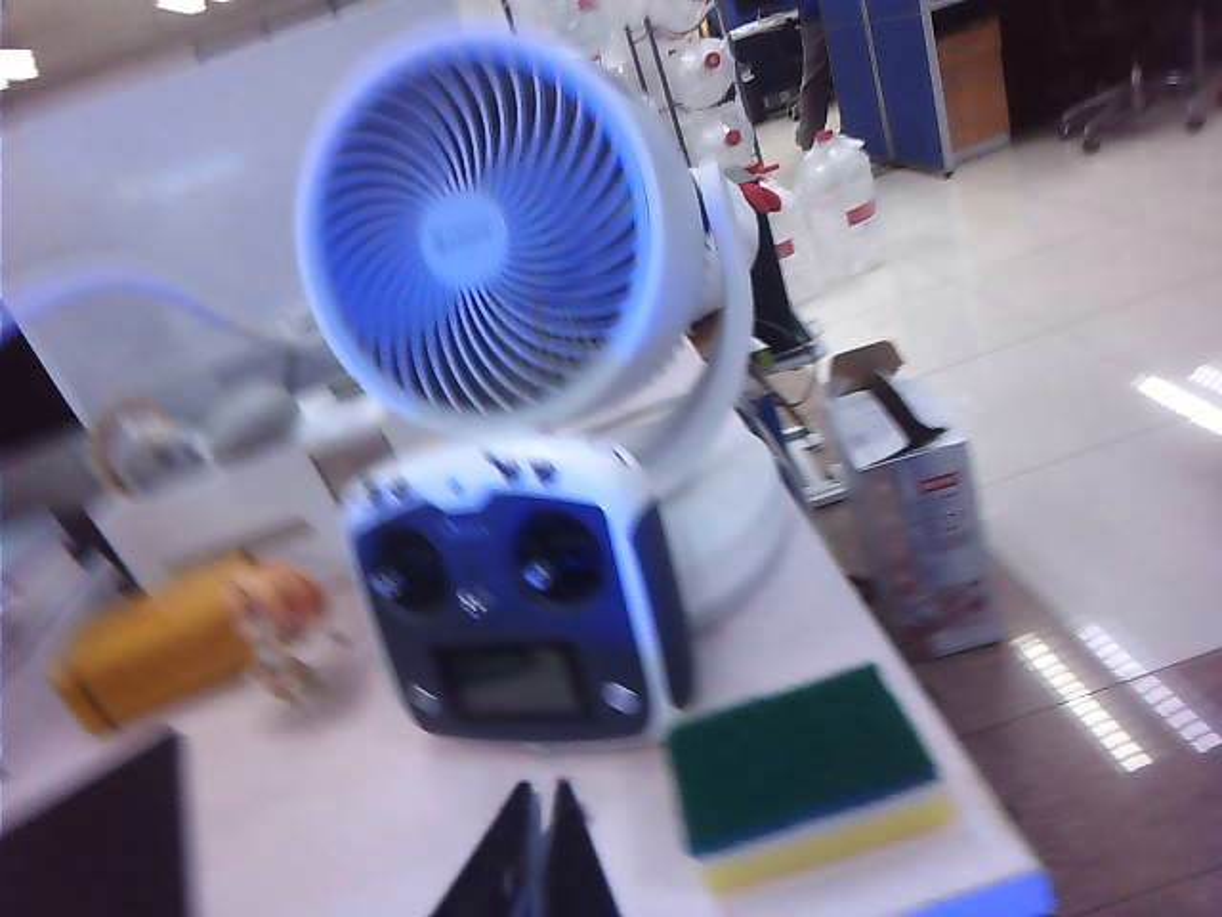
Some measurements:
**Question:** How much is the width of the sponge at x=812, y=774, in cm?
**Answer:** Maybe 7.2 cm.

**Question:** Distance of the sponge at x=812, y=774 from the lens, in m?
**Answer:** Its depth is about 0.354 m.

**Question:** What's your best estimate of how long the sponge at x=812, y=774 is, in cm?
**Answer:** Looks like 10.1 cm.

